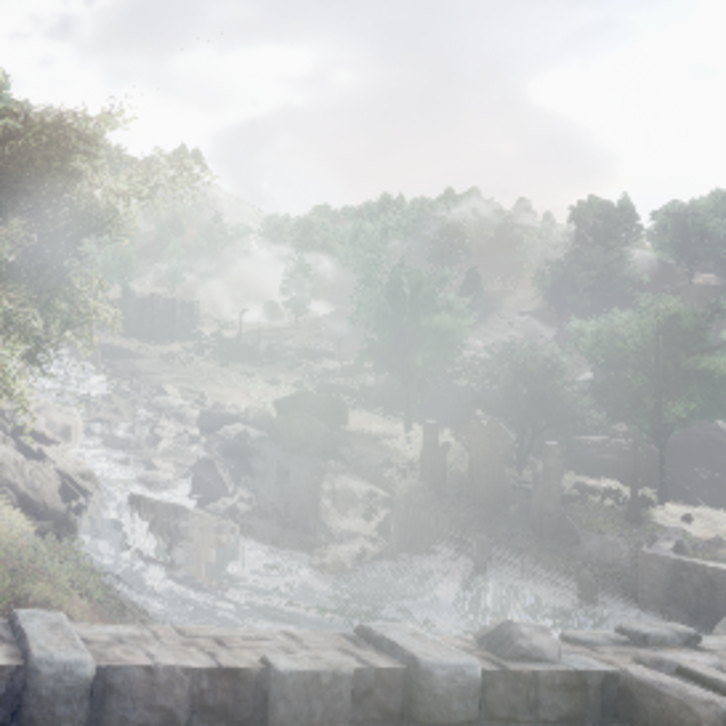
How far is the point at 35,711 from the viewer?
4.71 m

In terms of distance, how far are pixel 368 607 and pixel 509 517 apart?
11328 mm

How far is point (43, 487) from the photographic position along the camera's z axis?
120 feet

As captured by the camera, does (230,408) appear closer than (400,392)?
Yes

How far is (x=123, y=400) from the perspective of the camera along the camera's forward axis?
73111mm

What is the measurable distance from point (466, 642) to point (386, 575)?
132 feet

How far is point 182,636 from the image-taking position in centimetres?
575

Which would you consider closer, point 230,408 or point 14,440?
point 14,440

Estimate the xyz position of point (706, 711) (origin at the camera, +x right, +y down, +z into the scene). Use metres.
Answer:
(1.98, 2.04, 6.26)

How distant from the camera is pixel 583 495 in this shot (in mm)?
54424

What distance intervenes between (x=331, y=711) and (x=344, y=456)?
169 ft

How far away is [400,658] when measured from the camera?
20.0 feet

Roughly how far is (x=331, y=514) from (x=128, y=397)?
29.3 m

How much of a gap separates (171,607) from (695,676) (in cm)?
2879

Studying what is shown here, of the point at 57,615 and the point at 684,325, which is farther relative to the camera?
the point at 684,325

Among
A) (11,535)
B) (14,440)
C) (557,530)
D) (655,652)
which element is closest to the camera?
(655,652)

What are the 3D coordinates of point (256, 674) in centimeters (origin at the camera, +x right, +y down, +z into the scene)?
(-70, 180, 546)

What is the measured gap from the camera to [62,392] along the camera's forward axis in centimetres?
7666

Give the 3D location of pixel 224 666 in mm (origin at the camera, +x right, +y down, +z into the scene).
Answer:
(-875, 1741, 5354)

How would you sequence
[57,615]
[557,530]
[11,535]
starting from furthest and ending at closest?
1. [557,530]
2. [11,535]
3. [57,615]

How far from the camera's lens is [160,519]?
41.2 metres

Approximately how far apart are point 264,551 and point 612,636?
41462 millimetres

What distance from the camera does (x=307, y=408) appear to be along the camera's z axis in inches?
2517
